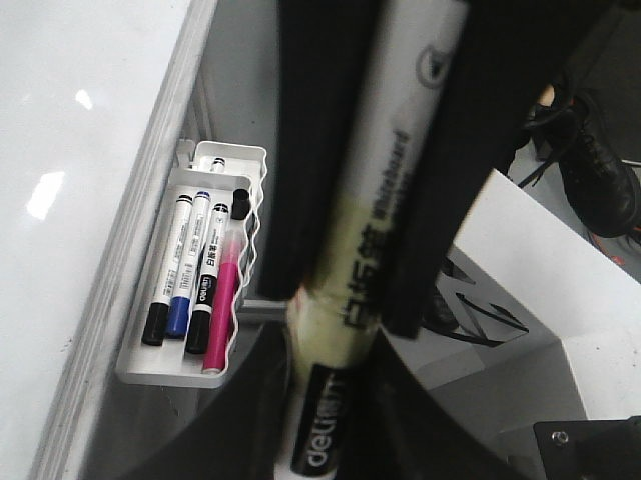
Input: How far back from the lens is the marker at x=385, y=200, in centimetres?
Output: I'd say 7 cm.
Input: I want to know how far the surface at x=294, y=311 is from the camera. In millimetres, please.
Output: About 90 mm from the camera.
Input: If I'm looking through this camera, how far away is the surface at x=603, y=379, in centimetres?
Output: 36 cm or so.
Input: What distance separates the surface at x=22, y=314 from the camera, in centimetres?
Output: Estimated at 20 cm.
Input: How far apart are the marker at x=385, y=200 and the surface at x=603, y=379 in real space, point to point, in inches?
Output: The distance is about 14 in.
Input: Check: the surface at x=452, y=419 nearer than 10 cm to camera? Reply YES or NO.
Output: YES
